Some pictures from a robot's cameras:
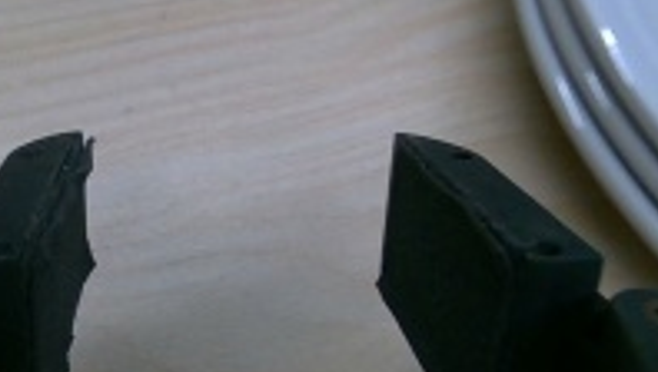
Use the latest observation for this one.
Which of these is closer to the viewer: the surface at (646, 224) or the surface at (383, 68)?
the surface at (646, 224)
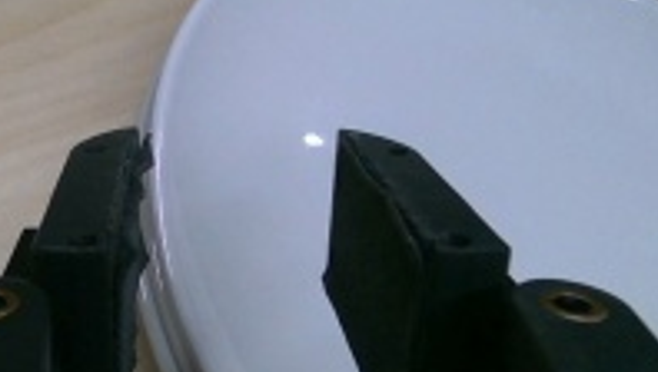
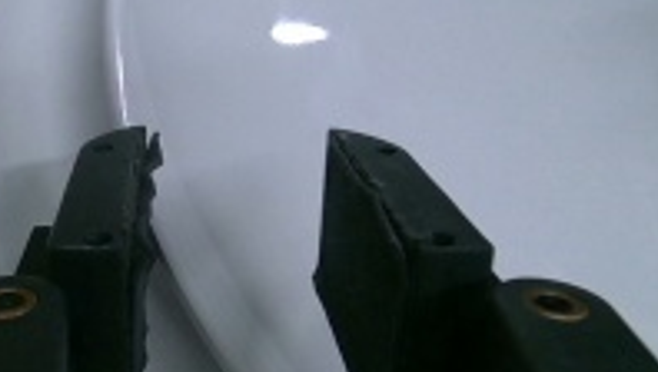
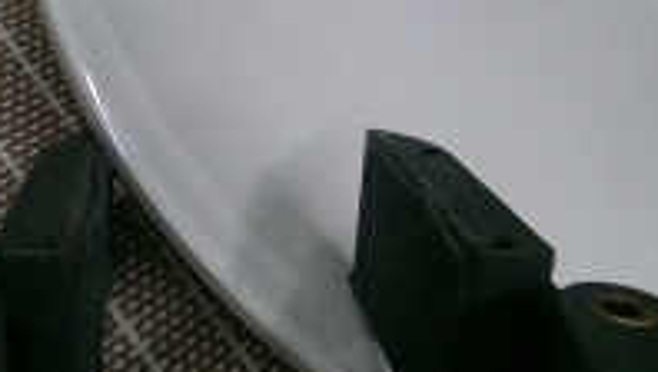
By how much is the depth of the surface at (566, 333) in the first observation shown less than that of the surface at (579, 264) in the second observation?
13.9 centimeters
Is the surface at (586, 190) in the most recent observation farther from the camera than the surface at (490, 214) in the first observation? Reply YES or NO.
YES
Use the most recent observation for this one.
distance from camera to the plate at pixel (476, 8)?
about 17.2 centimeters
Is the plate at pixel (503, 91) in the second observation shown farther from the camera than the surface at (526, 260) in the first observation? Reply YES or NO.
YES
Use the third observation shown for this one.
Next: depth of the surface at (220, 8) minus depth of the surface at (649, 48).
about -5.8 centimeters
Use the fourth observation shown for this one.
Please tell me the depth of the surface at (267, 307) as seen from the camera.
about 8.7 centimeters
